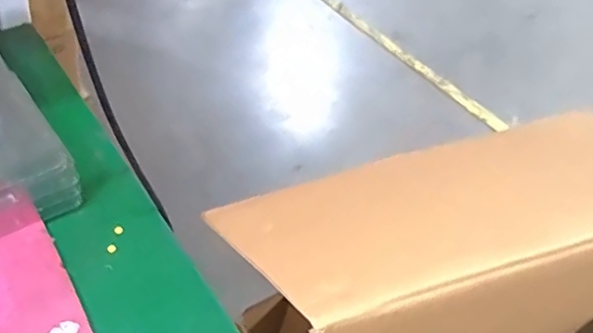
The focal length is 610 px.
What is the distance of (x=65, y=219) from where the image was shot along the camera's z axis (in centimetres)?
51.2

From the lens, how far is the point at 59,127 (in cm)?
59.2

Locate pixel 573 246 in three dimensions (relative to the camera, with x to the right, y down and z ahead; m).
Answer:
(0.205, 0.062, 0.540)

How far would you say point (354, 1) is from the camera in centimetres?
228.0

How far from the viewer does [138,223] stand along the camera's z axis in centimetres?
52.8

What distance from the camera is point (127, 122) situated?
4.976ft

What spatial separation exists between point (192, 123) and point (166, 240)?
1267mm

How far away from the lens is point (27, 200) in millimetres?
480

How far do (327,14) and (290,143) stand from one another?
2.008 ft

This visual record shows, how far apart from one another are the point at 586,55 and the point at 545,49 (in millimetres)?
130

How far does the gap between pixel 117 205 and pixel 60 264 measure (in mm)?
85

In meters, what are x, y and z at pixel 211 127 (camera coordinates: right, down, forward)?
(-0.265, -0.115, 1.810)

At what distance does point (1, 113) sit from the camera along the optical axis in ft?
1.634

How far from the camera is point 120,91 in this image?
1589 mm

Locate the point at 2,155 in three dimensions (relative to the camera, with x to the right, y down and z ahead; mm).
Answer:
(-247, -9, 472)

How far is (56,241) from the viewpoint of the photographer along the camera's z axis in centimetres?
49.6
